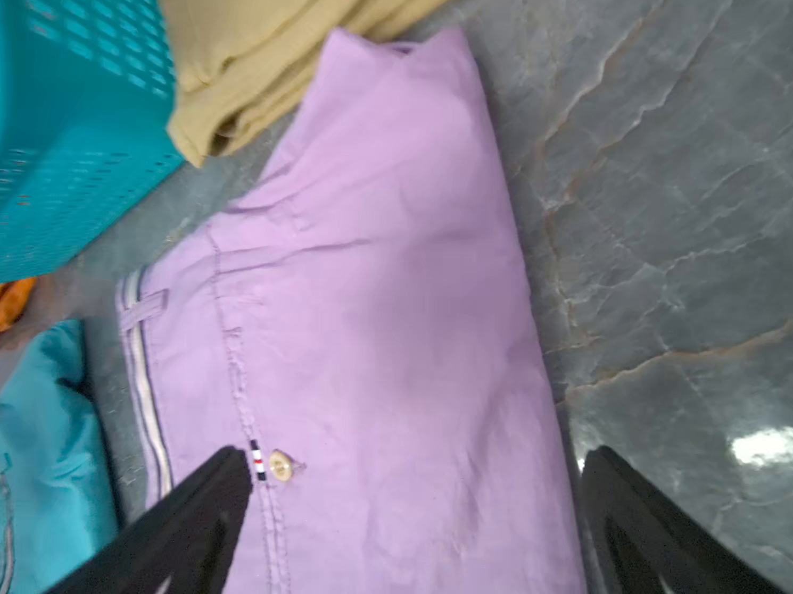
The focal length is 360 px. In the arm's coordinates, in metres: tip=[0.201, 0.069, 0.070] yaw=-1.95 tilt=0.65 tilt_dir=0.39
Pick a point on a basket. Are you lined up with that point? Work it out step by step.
Basket: at (38, 72)
Where the gripper would land if lowered vertically: (456, 424)
Gap right in the picture: about -0.164 m
Gap up in the picture: about 0.126 m
Picture right, in the arm's axes = (cos(yaw), sin(yaw)) = (cos(-1.95), sin(-1.95)) = (-0.370, -0.929)
Picture up, in the arm's axes = (-sin(yaw), cos(yaw)) = (0.929, -0.370)
Move = gap right * picture right + gap up * picture up = -0.164 * (-0.370, -0.929) + 0.126 * (0.929, -0.370) = (0.178, 0.106) m
Goal = tip + move = (0.201, 0.069) + (0.178, 0.106) = (0.379, 0.175) m
Distance to move = sqrt(0.178^2 + 0.106^2) = 0.207 m
Lined up (within 0.02 m)? 0.207 >= 0.02, so no
